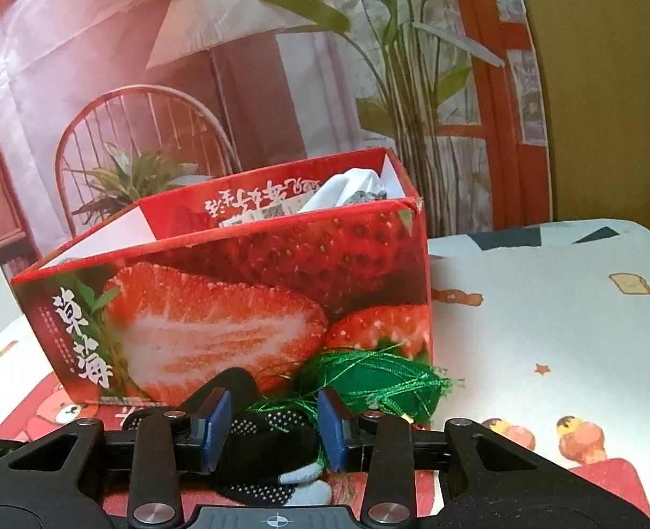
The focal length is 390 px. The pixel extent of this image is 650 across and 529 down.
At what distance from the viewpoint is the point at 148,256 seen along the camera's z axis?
0.226 metres

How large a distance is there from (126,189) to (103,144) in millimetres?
102

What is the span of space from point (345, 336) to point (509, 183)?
1.613 ft

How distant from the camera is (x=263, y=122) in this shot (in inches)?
24.16

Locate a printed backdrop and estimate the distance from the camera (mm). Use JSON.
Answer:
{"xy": [212, 63], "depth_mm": 578}

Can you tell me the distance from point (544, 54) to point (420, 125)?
249mm

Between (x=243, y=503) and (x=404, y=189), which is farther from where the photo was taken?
(x=404, y=189)

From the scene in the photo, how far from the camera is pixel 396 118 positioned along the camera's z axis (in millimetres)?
587

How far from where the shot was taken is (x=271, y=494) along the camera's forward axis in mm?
191

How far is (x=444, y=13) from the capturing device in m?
0.504

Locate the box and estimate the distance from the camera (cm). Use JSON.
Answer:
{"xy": [238, 303], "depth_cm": 23.2}

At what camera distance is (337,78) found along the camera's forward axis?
57.3 centimetres

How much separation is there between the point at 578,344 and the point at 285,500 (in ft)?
0.782

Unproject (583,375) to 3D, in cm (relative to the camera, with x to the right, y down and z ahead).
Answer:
(18.3, 7.1, 22.9)

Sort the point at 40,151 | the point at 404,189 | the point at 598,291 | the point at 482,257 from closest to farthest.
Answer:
the point at 404,189, the point at 598,291, the point at 482,257, the point at 40,151

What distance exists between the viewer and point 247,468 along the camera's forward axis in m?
0.196

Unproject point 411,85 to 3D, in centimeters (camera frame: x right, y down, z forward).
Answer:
(13.7, -27.3, 56.1)

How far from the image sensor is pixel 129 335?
25.3 cm

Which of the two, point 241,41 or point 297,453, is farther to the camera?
point 241,41
